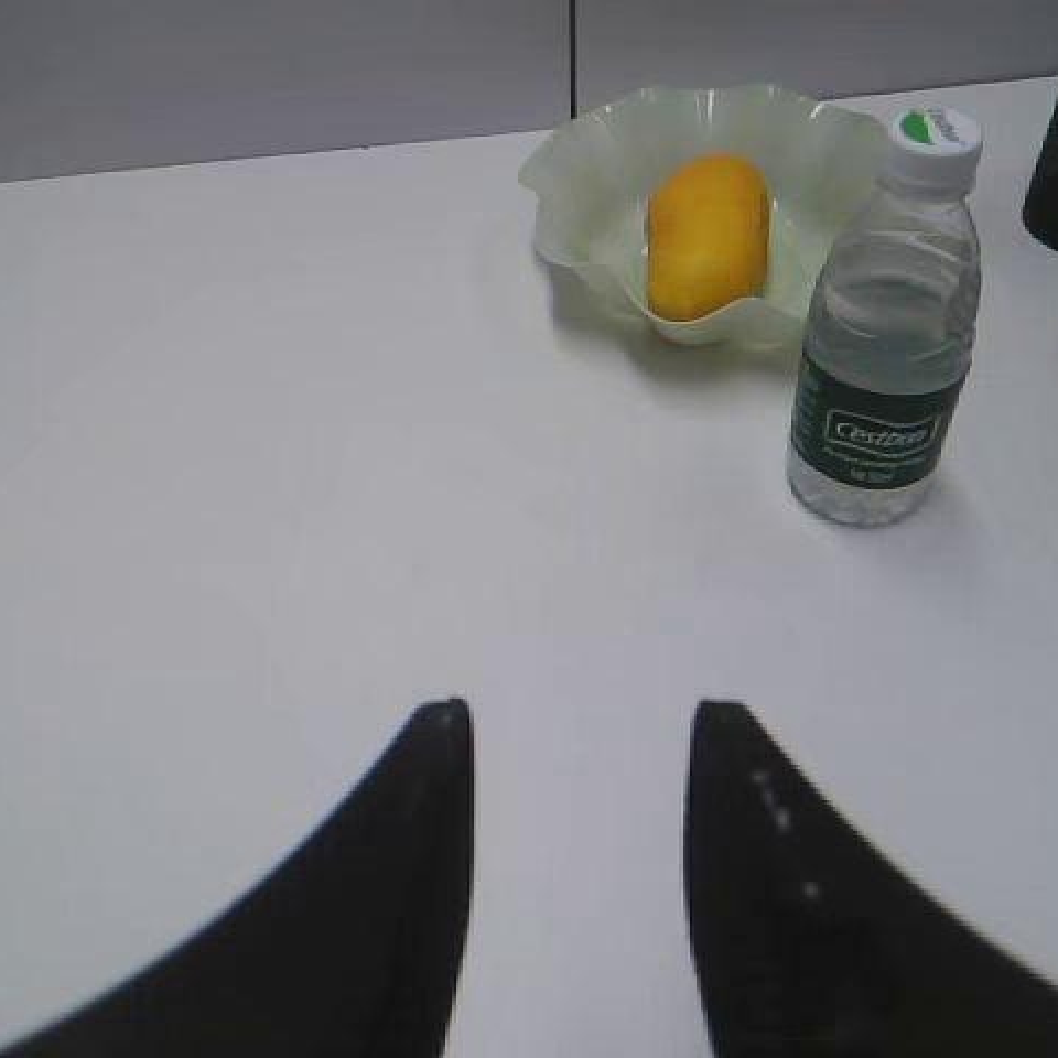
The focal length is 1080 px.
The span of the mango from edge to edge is 5.8 cm.
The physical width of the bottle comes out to 5.7 cm.
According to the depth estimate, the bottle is 38.9 cm from the camera.
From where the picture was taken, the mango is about 52.8 cm away.
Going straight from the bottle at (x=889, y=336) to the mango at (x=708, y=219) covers 16.5 cm.
